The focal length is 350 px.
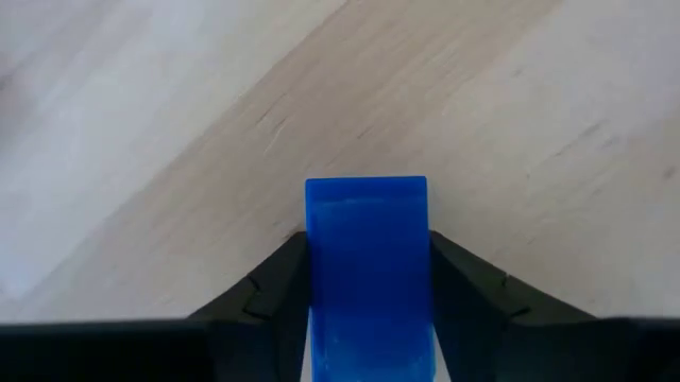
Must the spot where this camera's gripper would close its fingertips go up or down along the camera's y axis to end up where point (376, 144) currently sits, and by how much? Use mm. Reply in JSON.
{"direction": "up", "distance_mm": 33}

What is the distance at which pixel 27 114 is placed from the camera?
12.3 centimetres

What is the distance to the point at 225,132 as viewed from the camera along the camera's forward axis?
0.114 m

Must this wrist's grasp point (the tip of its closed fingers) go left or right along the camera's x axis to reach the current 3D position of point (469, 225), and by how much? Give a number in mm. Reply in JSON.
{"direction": "right", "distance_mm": 29}

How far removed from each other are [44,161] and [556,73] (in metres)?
0.172

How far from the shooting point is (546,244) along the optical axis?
102 mm

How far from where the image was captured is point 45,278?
12.3 centimetres

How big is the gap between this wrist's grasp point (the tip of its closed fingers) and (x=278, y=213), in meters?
0.032

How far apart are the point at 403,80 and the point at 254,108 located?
0.048m

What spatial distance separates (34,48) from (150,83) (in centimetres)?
4.7

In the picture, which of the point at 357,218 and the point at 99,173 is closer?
the point at 357,218

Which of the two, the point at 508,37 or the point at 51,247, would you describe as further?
the point at 51,247

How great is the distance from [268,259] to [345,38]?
71 mm

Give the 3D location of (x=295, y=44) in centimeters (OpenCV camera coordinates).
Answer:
(-1.4, -4.7, 11.0)

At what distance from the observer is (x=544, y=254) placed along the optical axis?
10.2cm

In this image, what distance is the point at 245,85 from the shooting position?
0.369 feet

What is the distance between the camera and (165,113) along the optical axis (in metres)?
0.116

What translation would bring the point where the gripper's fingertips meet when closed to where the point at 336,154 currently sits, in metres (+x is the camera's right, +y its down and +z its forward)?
(-0.011, -0.030, 0.000)

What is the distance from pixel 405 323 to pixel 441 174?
0.045 metres

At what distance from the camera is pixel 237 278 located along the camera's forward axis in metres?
0.114

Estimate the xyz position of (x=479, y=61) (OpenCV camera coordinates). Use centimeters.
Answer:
(4.2, -3.9, 10.3)

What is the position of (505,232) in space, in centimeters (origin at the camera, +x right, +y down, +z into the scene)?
(5.0, 1.3, 10.3)

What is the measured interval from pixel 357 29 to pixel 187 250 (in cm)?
9.1

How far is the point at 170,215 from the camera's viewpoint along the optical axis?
11.6 centimetres
